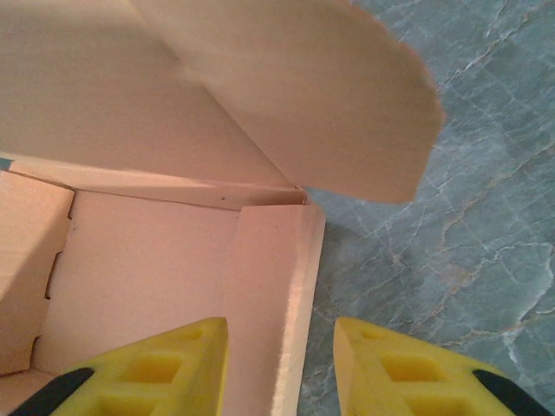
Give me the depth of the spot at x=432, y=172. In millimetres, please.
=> Its depth is about 146 millimetres.
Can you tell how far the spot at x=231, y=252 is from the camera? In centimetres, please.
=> Approximately 16.4 centimetres.
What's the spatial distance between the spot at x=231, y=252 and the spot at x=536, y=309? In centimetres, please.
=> The distance is about 12.7 centimetres.
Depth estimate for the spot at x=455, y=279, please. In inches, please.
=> Around 5.3 inches.
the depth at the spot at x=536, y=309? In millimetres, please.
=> Roughly 126 millimetres.
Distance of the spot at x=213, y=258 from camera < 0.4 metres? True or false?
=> True.
